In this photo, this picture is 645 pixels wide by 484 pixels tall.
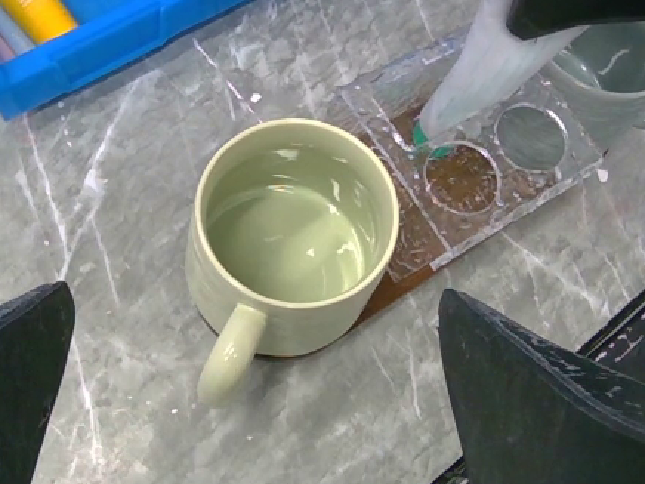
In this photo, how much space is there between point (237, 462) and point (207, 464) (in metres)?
0.016

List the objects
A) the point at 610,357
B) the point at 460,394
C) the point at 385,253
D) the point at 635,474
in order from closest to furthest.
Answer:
the point at 635,474 → the point at 460,394 → the point at 385,253 → the point at 610,357

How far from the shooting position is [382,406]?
37.4cm

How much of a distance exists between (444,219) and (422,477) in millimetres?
155

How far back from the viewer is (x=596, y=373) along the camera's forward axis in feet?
0.322

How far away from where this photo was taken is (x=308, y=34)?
45.3 cm

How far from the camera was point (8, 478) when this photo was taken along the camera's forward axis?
0.370 feet

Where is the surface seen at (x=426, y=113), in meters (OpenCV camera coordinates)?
(0.051, -0.063, 0.316)

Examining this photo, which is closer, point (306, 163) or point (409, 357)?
point (306, 163)

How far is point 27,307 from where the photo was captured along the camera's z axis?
122mm

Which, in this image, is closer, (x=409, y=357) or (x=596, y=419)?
(x=596, y=419)

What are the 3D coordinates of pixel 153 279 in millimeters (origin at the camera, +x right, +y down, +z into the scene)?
(-101, 22, 376)

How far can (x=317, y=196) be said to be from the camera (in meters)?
0.348

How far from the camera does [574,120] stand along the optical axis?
0.331 metres

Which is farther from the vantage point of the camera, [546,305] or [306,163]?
[546,305]

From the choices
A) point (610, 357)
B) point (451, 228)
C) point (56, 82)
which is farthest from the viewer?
point (610, 357)

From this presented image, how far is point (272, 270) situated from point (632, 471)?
294 millimetres

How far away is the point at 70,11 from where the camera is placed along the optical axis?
0.423 meters

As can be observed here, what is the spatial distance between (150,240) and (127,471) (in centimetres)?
13.2

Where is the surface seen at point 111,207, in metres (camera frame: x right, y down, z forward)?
(-0.131, -0.021, 0.386)

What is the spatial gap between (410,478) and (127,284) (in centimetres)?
19.6

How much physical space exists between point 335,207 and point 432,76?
0.278ft

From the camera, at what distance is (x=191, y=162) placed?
1.330ft
